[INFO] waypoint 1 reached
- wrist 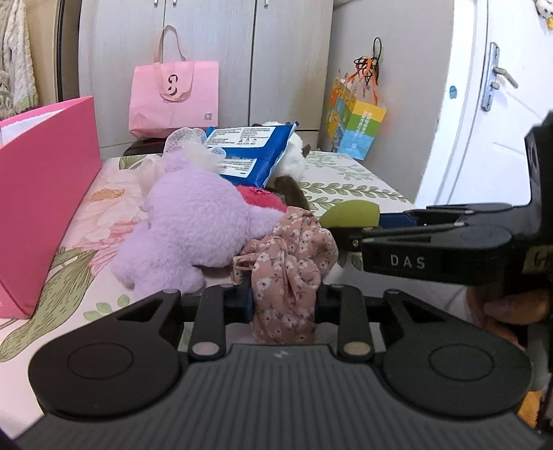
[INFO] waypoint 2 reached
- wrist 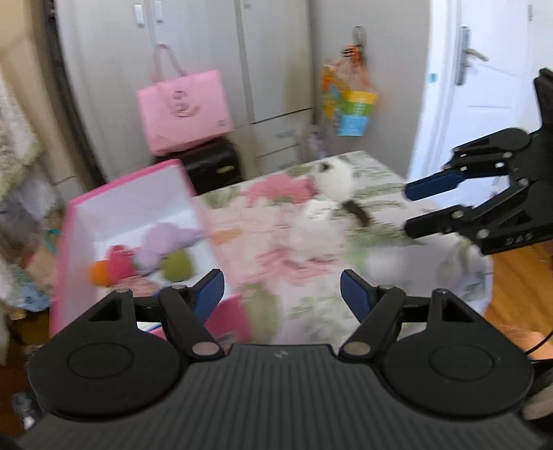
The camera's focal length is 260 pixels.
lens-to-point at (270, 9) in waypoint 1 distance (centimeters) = 78.3
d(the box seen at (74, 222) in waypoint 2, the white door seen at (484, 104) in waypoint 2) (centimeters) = 132.6
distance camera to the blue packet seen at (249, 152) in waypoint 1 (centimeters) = 24.5
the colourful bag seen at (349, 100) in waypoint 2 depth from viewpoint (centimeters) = 81.5
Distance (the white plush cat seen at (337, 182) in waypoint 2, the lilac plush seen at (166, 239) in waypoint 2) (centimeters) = 29.1
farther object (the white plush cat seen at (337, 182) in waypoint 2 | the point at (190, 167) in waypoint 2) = point at (190, 167) in waypoint 2
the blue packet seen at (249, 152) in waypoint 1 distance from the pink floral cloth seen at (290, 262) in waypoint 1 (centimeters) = 15.0
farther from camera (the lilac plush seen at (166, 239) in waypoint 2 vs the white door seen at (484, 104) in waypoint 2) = white door
